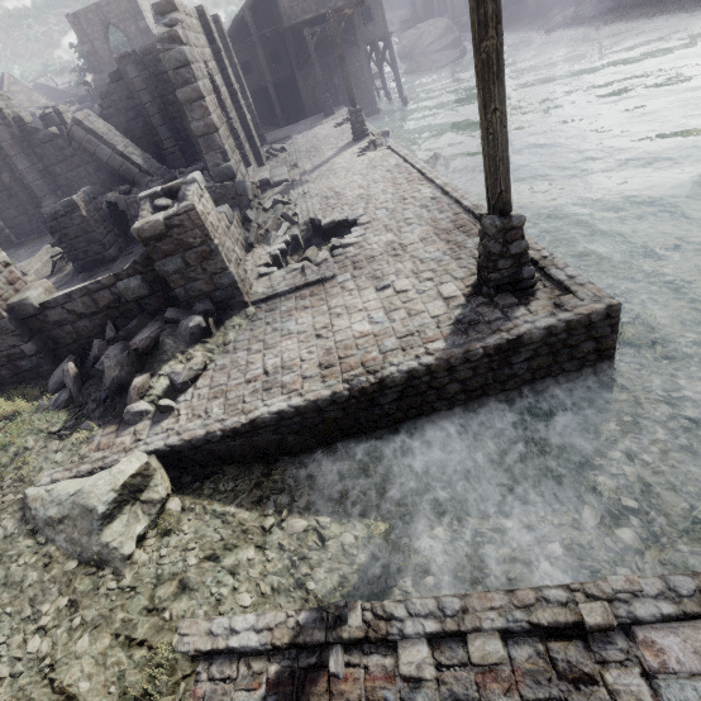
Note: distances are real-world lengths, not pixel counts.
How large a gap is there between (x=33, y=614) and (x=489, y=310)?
7168 millimetres

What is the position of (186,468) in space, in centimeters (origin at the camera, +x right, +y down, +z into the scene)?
(-259, 185, 631)

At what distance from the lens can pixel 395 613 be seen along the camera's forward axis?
13.5 feet

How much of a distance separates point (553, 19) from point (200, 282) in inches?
1677

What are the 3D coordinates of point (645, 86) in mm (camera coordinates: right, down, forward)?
(13783, -12388, 19288)

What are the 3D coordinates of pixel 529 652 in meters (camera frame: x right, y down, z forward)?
(1.57, 2.65, 3.73)

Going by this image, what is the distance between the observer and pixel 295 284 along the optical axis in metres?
8.89

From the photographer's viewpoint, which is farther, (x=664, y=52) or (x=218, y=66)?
(x=664, y=52)

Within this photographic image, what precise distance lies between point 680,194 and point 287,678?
14.0m

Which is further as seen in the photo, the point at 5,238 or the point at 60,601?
the point at 5,238

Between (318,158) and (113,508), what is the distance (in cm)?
1671

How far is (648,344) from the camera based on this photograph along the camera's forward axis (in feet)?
24.3

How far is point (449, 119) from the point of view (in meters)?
24.5

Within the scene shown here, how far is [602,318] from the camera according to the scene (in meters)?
5.78

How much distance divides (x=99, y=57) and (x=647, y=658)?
46569 mm

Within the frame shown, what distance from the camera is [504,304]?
6.46 m

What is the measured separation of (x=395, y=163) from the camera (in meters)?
13.9

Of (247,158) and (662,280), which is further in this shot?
(247,158)

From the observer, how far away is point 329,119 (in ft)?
82.2

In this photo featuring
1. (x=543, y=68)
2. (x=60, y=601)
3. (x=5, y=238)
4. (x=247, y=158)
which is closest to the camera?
(x=60, y=601)

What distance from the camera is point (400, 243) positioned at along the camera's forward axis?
917 centimetres

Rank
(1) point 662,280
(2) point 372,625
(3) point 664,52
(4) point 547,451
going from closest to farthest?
(2) point 372,625, (4) point 547,451, (1) point 662,280, (3) point 664,52

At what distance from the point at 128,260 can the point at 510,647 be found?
13.1 m
